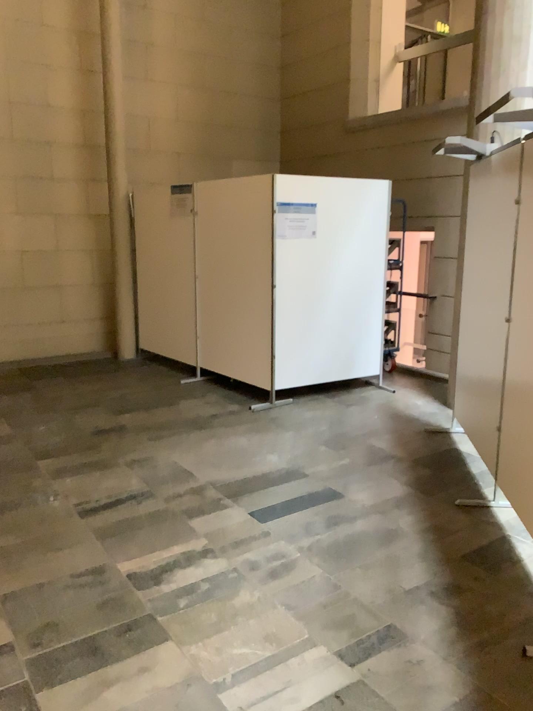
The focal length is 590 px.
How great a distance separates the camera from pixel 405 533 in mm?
3002

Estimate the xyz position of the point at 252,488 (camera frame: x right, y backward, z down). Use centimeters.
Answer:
(-9, -350, 80)

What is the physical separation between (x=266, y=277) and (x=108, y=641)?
3235mm

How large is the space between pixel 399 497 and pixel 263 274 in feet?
7.48

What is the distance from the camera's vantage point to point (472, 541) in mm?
2930

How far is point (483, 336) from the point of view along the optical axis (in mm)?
3537

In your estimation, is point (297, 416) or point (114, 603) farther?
point (297, 416)

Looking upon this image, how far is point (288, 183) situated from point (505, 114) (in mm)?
2532

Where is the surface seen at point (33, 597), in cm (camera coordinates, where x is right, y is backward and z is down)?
(-97, -247, 101)

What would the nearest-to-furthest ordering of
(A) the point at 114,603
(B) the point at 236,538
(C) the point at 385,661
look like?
(C) the point at 385,661 < (A) the point at 114,603 < (B) the point at 236,538

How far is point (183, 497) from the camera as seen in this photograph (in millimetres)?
3375

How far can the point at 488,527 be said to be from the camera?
3066 millimetres

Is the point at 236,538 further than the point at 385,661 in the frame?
Yes

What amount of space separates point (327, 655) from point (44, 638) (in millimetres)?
1058

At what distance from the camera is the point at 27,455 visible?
3.93m

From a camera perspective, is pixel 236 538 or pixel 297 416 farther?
pixel 297 416

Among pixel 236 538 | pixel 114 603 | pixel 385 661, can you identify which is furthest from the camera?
pixel 236 538

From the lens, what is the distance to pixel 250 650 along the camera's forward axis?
2.18 m

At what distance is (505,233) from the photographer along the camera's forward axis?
3.29 m

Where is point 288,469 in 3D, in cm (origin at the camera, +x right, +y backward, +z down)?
(13, -378, 74)

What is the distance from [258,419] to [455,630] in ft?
8.54

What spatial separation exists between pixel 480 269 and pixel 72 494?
2.71 metres

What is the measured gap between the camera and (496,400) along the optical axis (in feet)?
10.9
